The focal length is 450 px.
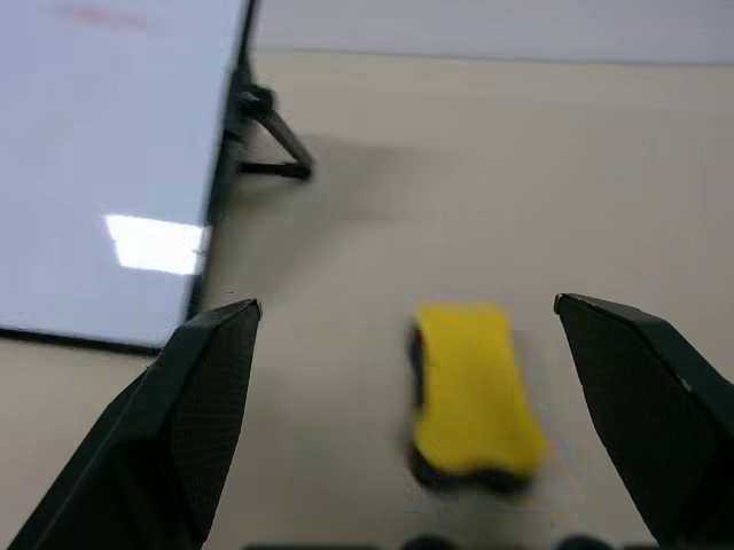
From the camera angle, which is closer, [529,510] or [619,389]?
[619,389]

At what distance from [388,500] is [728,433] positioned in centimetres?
10.2

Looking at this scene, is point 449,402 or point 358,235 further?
point 358,235

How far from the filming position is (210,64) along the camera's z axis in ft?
0.634

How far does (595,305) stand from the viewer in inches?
3.50

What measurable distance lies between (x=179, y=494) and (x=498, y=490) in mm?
107

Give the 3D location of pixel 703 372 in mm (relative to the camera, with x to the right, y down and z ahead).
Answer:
(51, 15, 66)

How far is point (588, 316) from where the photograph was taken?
3.56 inches

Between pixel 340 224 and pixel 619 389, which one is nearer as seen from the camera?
pixel 619 389

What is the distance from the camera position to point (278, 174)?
0.861ft

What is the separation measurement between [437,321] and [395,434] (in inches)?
1.91

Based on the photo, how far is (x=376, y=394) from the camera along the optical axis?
0.540 ft

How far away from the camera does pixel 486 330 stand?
17.4 centimetres

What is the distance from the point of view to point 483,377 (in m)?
0.159

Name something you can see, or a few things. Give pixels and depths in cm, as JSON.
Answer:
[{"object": "matt yellow eraser", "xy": [473, 389], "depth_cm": 15.6}]

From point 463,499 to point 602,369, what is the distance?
2.96 inches

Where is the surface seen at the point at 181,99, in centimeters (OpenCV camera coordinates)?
(-7.6, -7.5, 19.1)

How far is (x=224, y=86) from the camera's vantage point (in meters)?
0.191
